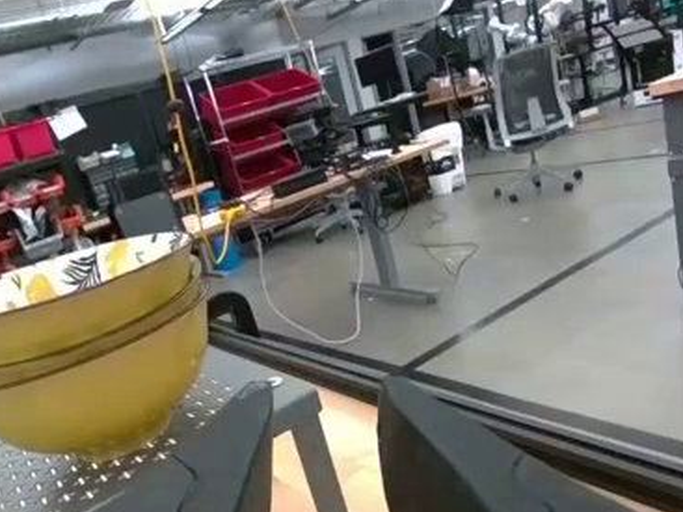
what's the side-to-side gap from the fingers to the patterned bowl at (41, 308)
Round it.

9cm left

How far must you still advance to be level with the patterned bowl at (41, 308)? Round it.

10cm

